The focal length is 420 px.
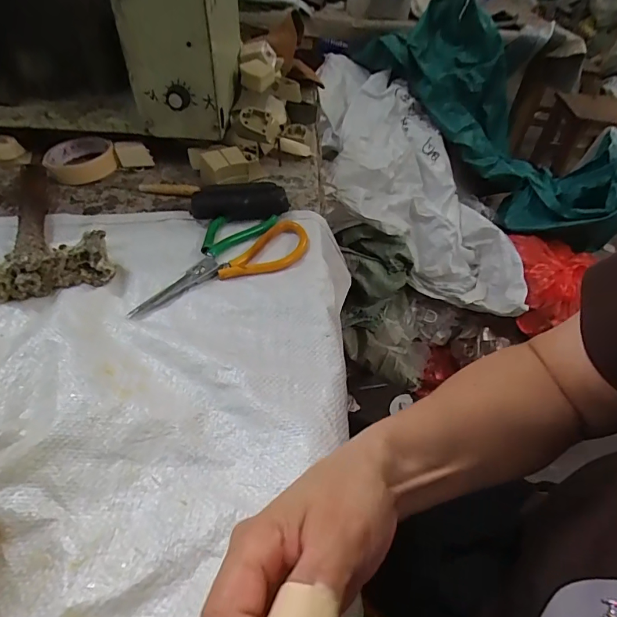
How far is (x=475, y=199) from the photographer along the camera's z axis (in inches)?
49.12

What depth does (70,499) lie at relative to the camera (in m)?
0.258

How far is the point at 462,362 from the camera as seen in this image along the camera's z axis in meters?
1.113

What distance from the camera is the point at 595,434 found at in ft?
0.992

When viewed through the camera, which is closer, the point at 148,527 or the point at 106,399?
the point at 148,527

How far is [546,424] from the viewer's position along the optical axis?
0.281 meters

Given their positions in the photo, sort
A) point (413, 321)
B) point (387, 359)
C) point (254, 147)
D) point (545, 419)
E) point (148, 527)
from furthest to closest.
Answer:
point (413, 321)
point (387, 359)
point (254, 147)
point (545, 419)
point (148, 527)

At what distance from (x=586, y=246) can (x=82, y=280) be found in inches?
52.47

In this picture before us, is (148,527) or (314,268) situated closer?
(148,527)

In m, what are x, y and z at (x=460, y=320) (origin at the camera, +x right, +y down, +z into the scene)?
(0.401, 0.031, 1.116)

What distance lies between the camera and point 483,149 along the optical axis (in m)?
1.259

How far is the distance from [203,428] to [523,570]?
245 millimetres

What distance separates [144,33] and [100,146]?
6.48 inches

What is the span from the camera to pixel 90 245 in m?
0.380

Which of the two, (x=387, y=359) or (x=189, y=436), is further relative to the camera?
(x=387, y=359)

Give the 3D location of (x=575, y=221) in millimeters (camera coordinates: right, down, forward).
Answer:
(719, -234, 1140)

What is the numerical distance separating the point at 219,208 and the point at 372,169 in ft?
2.014

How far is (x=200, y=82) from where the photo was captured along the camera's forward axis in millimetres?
489

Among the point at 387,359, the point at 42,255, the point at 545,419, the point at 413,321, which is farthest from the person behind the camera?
the point at 413,321

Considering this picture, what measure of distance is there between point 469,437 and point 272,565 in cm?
14.2

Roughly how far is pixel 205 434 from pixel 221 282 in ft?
0.515

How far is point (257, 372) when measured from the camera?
32.2 centimetres

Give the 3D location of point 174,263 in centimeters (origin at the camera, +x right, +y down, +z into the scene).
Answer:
(-13.3, -4.4, 41.8)
